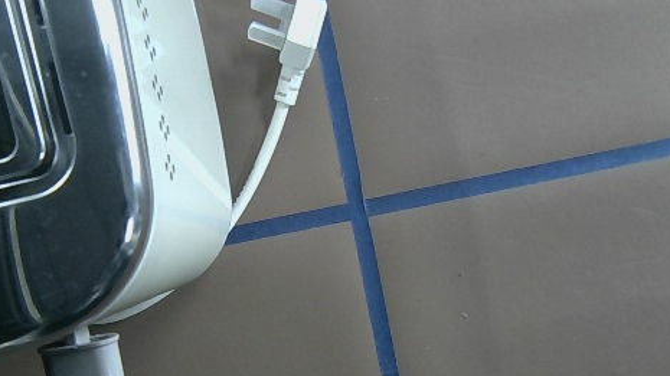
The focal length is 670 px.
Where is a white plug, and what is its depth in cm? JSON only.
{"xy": [300, 19], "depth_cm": 33.1}
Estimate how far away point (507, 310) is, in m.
0.37
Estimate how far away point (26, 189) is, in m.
0.19
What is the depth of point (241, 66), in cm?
36.2
